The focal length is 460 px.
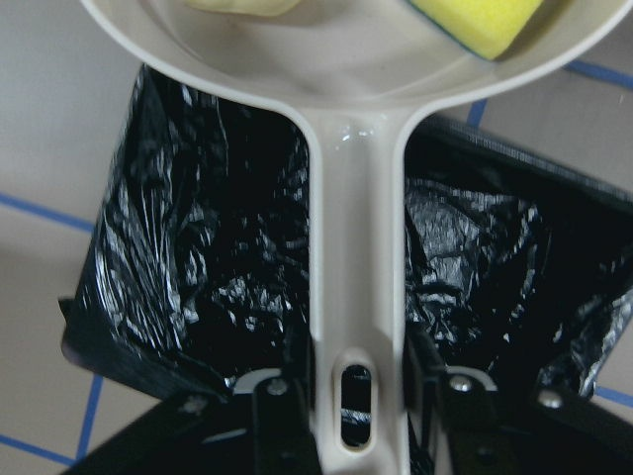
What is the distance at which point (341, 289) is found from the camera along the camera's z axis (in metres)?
0.152

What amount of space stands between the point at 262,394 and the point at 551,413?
64 millimetres

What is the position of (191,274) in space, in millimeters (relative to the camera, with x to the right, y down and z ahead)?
(-90, 26, 314)

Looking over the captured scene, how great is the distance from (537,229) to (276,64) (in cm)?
22.6

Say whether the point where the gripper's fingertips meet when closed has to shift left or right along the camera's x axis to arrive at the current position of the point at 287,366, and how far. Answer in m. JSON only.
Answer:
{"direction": "left", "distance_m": 0.021}

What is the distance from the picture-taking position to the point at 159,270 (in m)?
0.311

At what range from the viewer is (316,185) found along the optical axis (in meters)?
0.151

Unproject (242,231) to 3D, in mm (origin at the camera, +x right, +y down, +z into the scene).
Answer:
(-57, -4, 322)

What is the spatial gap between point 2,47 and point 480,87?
394 millimetres

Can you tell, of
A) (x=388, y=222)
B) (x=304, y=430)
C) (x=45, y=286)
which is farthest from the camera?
(x=45, y=286)

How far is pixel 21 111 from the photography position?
0.382 m

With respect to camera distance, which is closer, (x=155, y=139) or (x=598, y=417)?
(x=598, y=417)

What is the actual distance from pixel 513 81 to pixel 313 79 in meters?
0.082

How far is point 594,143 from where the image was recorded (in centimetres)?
35.3

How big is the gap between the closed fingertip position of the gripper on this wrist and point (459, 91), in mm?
98

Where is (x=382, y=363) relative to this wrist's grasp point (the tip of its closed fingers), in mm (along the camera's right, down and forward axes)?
(7, 2, -10)

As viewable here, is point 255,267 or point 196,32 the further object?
point 255,267

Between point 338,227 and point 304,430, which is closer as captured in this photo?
point 304,430

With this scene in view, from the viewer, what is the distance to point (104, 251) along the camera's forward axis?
308mm

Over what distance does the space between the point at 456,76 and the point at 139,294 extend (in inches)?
9.42

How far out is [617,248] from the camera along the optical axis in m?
0.319

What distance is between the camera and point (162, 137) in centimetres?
30.1

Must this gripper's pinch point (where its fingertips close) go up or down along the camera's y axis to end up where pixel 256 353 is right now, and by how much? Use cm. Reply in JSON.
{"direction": "down", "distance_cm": 4.5}

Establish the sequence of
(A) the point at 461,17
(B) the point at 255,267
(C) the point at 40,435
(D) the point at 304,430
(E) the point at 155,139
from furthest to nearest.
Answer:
(C) the point at 40,435
(B) the point at 255,267
(E) the point at 155,139
(A) the point at 461,17
(D) the point at 304,430

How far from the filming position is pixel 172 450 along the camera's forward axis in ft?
0.301

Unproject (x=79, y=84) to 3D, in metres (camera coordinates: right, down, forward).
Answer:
(-0.199, -0.123, 0.374)

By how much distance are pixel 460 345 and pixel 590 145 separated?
183 millimetres
